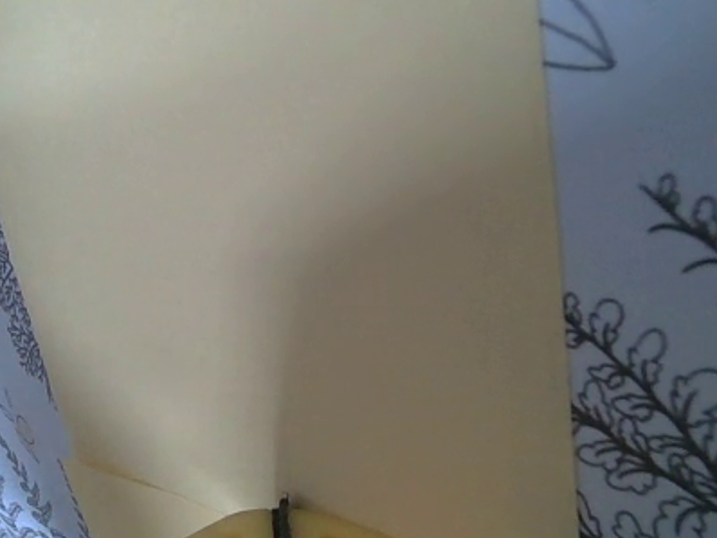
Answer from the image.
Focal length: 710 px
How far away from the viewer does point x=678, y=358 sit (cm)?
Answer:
About 5.4 cm
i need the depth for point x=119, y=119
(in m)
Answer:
About 0.090 m
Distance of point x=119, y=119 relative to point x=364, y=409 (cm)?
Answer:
About 4.9 cm
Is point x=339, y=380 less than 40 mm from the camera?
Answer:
No
